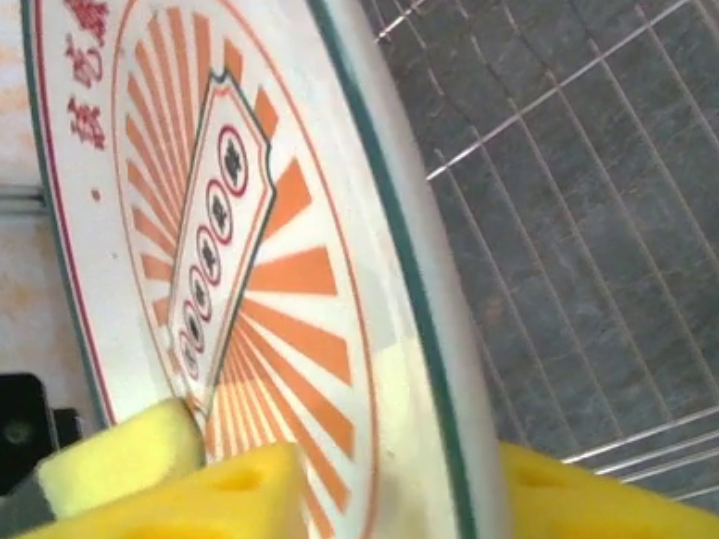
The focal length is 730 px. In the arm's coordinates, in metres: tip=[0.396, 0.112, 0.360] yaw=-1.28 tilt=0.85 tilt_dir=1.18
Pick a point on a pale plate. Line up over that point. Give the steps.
Pale plate: pixel (258, 265)
Where the gripper would land: (390, 475)
Gap right in the image ≈ -0.033 m
Gap up in the image ≈ 0.027 m
Image right, in the arm's axes = (cos(yaw), sin(yaw)) = (cos(-1.28), sin(-1.28)) = (0.287, -0.958)
Image up, in the arm's axes = (-sin(yaw), cos(yaw)) = (0.958, 0.287)
Move = gap right × image right + gap up × image up = -0.033 × (0.287, -0.958) + 0.027 × (0.958, 0.287) = (0.016, 0.039) m
Goal = tip + move = (0.396, 0.112) + (0.016, 0.039) = (0.412, 0.151) m
Length of the move = √(0.016² + 0.039²) = 0.042 m
Lined up to begin with (within 0.02 m)? 0.042 ≥ 0.02, so no
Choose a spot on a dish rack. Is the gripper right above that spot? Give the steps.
Dish rack: pixel (699, 325)
Where the gripper would land: (390, 475)
Gap right in the image ≈ -0.072 m, ignoring height (the point only appears right of the landing spot because of the viewpoint)
Gap up in the image ≈ -0.019 m, ignoring height (the point only appears above the landing spot because of the viewpoint)
Image right, in the arm's axes = (cos(yaw), sin(yaw)) = (cos(-1.28), sin(-1.28)) = (0.287, -0.958)
Image up, in the arm's axes = (-sin(yaw), cos(yaw)) = (0.958, 0.287)
Move = gap right × image right + gap up × image up = -0.072 × (0.287, -0.958) + (-0.019) × (0.958, 0.287) = (-0.039, 0.064) m
Goal = tip + move = (0.396, 0.112) + (-0.039, 0.064) = (0.357, 0.176) m
Length of the move = √((-0.039)² + 0.064²) = 0.075 m
Lined up (within 0.02 m)? 0.075 ≥ 0.02, so no
